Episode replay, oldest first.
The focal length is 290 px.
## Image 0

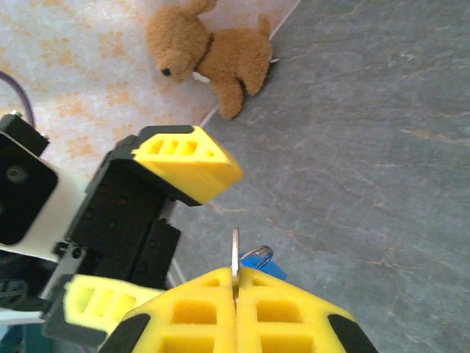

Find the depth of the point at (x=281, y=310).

I'd say 0.073m.

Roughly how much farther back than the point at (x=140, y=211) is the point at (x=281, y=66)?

Roughly 0.370m.

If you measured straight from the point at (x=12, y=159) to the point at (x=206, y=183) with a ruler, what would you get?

Straight line: 0.095m.

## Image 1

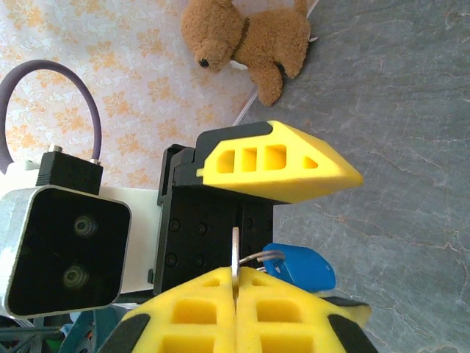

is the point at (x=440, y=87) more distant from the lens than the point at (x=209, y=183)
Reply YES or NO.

YES

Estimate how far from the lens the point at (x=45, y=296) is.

It's roughly 0.099m from the lens.

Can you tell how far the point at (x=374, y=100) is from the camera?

The depth is 0.412m.

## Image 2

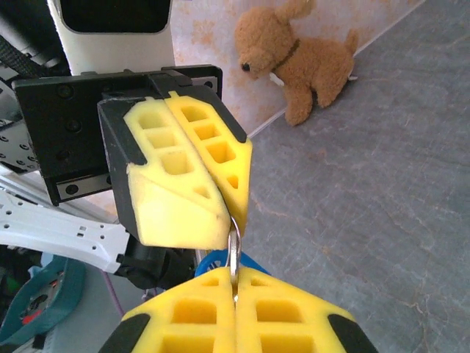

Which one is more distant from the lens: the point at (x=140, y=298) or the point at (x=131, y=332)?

The point at (x=140, y=298) sits farther back.

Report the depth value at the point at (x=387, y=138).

0.444m, roughly.

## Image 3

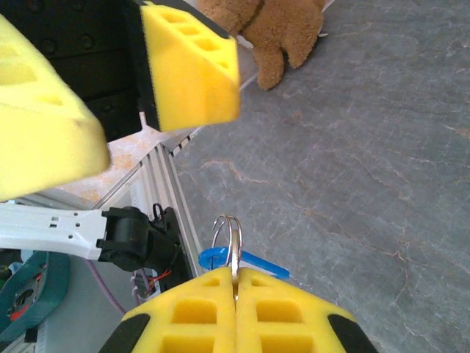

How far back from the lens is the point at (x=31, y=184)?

About 0.074m.

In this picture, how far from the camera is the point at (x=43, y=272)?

It's about 0.735m away.

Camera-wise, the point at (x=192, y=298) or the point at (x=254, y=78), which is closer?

I'd say the point at (x=192, y=298).

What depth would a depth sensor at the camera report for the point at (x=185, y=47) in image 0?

0.487m or so.

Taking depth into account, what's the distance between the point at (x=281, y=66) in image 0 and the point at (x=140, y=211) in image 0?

roughly 0.461m

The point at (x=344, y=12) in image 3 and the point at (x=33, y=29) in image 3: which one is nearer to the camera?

The point at (x=33, y=29) in image 3 is nearer the lens.

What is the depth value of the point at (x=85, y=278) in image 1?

Depth: 0.111m.

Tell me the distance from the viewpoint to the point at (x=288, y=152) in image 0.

About 0.465m from the camera.

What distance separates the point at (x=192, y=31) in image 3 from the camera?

Approximately 0.121m.

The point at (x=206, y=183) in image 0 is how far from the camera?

The camera is 0.169m from the point at (x=206, y=183) in image 0.

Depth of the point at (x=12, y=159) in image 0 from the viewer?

About 0.133m.

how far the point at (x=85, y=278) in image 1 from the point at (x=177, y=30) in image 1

I'd say 0.560m.

